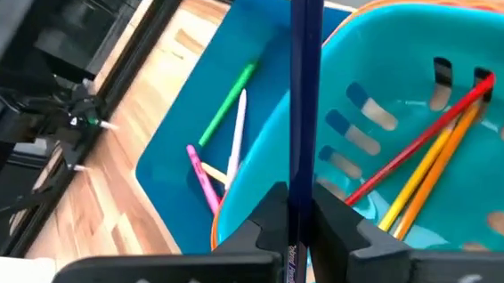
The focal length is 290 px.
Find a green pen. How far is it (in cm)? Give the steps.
Location: (243, 78)
Opposite edges: (200, 146), (254, 61)
Span in the image = √((254 − 200)² + (146 − 61)²) = 101 px
Real span ≈ 13.2 cm
Distance from the camera = focal length × real span ÷ span in the image = 290 × 13.2 ÷ 101 = 37.9 cm
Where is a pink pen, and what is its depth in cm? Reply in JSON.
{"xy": [211, 197], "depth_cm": 33.8}
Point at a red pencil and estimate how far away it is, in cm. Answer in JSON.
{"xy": [484, 86], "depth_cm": 20.0}
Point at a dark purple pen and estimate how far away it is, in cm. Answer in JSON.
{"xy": [304, 28], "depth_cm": 6.6}
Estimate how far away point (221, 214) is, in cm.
20.8
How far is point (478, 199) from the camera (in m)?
0.20
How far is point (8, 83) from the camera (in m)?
0.83
